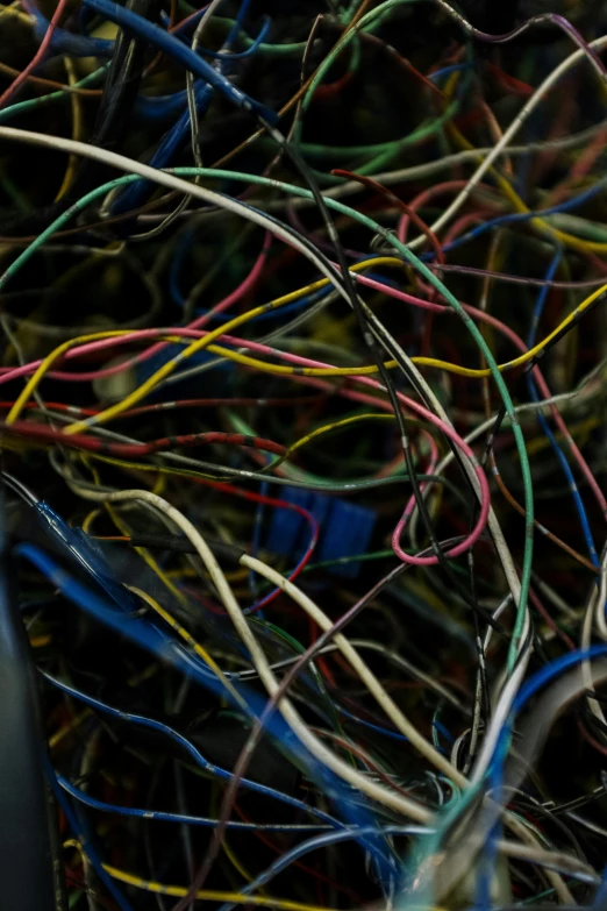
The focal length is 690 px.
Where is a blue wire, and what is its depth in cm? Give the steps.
Location: (192, 669)
Edges: (18, 554), (387, 861)
Size in the image = sqrt((387 - 18)**2 + (861 - 554)**2) = 480 px
Real size ~ 16.4 cm
Depth = focal length * real size / size in the image = 690 * 16.4 / 480 = 23.6 cm
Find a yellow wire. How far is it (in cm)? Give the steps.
Location: (262, 364)
Edges: (29, 378), (606, 290)
Size in the image = sqrt((606 - 29)**2 + (378 - 290)**2) = 584 px
Real size ~ 22.4 cm
Depth = focal length * real size / size in the image = 690 * 22.4 / 584 = 26.5 cm
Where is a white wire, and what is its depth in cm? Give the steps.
Location: (259, 655)
Edges: (75, 484), (416, 819)
Size in the image = sqrt((416 - 75)**2 + (819 - 484)**2) = 478 px
Real size ~ 14.4 cm
Depth = focal length * real size / size in the image = 690 * 14.4 / 478 = 20.8 cm
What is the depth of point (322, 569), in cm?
30.5
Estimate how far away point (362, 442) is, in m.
0.331
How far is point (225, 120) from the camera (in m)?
0.292
